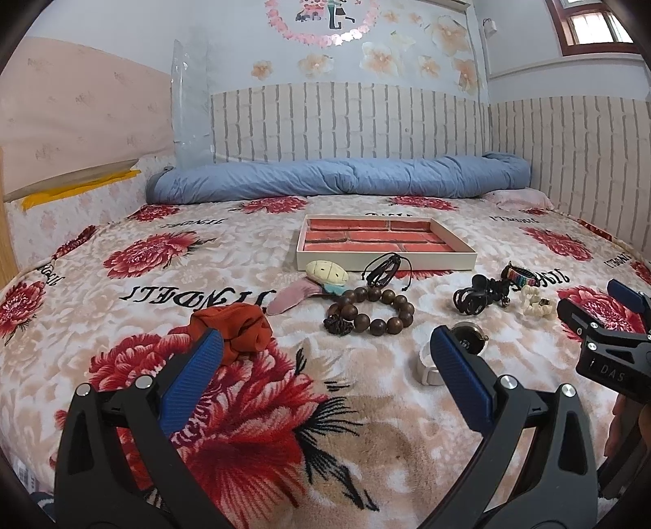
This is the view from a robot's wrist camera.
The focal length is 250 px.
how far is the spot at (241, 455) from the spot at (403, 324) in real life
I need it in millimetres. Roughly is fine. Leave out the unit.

215

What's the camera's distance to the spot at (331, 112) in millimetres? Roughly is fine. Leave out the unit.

1285

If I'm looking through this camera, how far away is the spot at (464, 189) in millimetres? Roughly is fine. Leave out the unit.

1027

